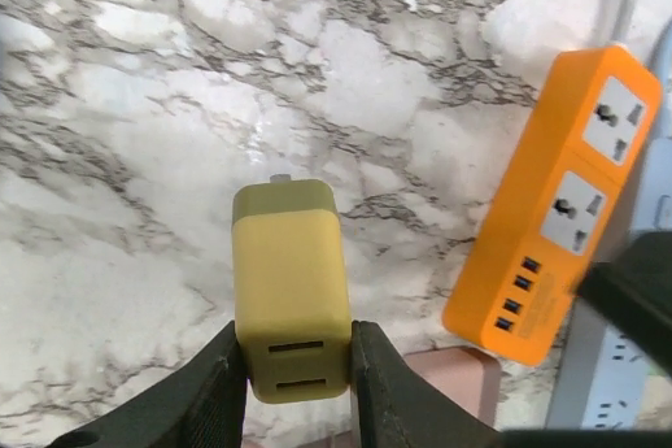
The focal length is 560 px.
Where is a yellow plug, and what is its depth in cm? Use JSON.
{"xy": [293, 321], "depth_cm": 12.9}
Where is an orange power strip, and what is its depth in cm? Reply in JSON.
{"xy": [584, 135], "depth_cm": 26.7}
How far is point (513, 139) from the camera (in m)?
0.288
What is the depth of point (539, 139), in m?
0.277
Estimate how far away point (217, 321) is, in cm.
24.1
